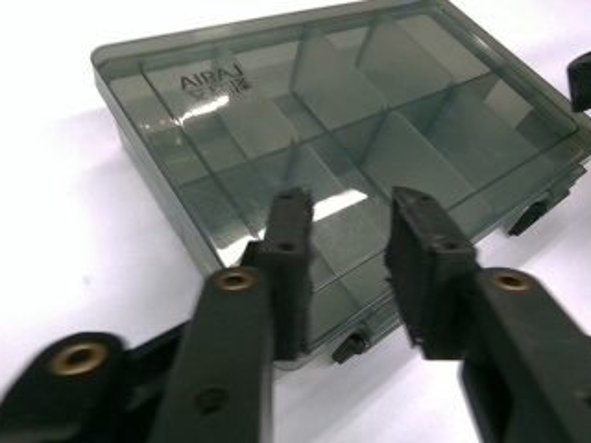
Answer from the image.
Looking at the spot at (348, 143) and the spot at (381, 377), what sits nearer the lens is the spot at (381, 377).
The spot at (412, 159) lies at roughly 7 inches from the camera.
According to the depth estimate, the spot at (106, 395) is 2 inches from the camera.
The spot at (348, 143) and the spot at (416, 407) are 4 inches apart.
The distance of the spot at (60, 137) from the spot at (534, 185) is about 8 inches.
